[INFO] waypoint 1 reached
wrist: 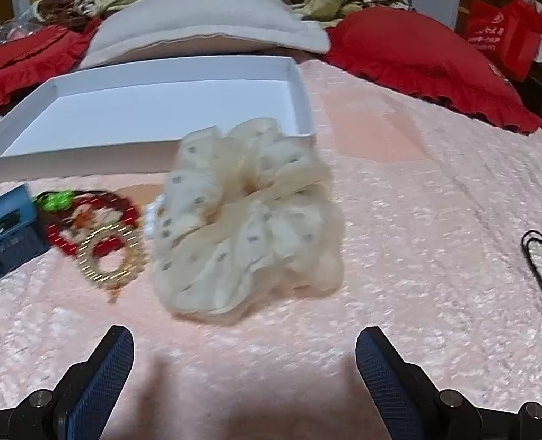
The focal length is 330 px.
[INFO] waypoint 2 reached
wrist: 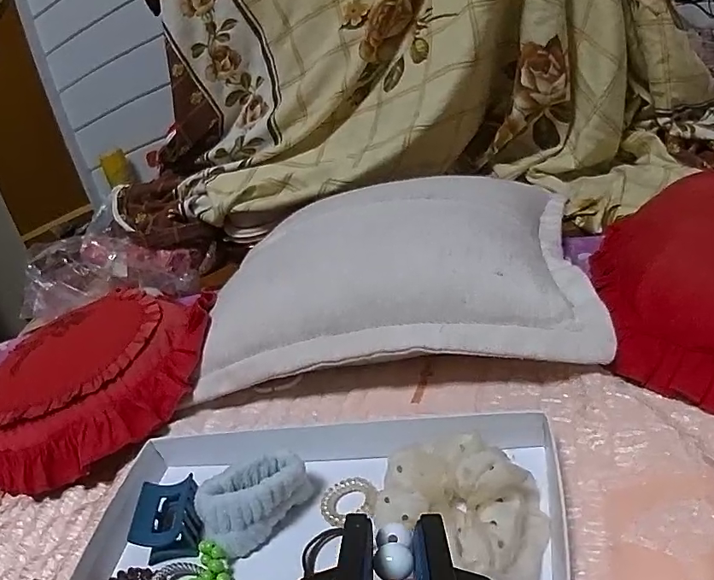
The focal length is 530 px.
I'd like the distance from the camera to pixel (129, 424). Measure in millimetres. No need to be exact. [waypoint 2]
444
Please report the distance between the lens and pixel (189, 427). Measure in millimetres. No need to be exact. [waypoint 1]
117
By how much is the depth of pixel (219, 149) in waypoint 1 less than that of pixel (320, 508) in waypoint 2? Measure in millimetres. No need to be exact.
151
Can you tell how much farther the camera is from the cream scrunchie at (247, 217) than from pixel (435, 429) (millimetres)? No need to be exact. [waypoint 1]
98
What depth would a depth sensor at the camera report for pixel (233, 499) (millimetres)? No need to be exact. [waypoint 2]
316
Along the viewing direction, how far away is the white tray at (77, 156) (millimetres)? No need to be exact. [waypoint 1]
226
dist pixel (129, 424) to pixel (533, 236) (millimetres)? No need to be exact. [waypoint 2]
415
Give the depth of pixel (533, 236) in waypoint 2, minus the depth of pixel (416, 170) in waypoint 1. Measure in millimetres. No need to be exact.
217
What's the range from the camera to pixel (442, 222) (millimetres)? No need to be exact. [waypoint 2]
473
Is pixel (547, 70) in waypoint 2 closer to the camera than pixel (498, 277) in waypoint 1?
no
